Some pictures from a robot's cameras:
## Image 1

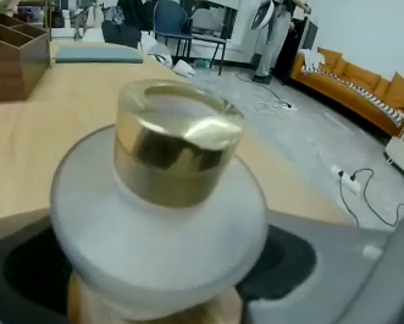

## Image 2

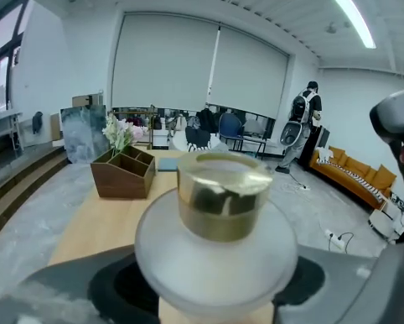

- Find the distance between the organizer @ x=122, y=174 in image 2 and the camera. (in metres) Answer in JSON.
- {"answer_m": 0.31}
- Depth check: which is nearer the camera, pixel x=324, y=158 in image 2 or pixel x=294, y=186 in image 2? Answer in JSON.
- {"answer": "pixel x=294, y=186 in image 2"}
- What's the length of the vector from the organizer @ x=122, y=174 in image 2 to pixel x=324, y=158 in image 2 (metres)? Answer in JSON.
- {"answer_m": 3.02}
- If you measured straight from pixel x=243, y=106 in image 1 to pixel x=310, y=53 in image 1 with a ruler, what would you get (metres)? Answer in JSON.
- {"answer_m": 1.73}
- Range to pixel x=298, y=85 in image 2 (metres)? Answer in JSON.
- {"answer_m": 2.17}
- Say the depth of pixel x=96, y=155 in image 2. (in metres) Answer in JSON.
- {"answer_m": 1.49}
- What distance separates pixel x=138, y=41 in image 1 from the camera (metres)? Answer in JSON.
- {"answer_m": 1.50}
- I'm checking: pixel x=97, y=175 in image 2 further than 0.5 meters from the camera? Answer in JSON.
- {"answer": false}
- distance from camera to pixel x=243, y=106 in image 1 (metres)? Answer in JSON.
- {"answer_m": 1.51}
